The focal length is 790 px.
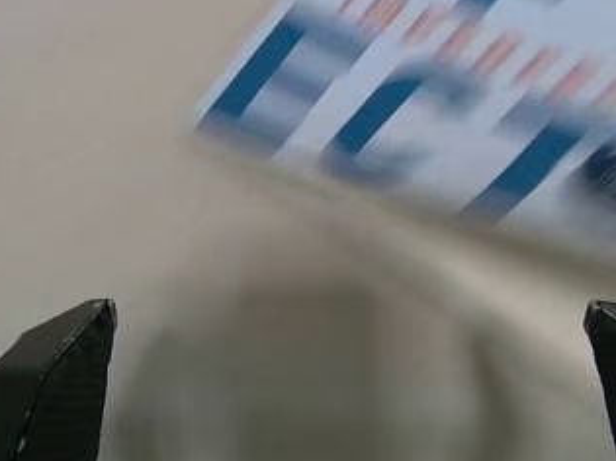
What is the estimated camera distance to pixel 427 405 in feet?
0.570

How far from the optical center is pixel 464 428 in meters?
0.177

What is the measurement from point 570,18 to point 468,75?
0.029 meters

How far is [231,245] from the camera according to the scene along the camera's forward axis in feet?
0.563

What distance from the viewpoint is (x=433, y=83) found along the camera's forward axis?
181 millimetres

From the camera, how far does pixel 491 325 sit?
170 millimetres

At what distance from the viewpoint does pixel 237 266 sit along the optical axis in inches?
6.70

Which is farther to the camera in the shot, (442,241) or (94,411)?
(442,241)

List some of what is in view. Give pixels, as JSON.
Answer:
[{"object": "book", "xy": [583, 14]}]

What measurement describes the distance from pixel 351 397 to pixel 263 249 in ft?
0.123

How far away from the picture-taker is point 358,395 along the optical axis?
0.172 metres

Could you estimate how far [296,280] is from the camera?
171mm

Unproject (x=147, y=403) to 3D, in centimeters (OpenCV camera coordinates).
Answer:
(-3.4, 3.6, 16.6)

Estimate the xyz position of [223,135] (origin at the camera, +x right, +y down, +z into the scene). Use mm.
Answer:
(-19, -22, 179)

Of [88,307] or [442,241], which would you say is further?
[442,241]

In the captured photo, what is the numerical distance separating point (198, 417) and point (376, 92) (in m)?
0.082
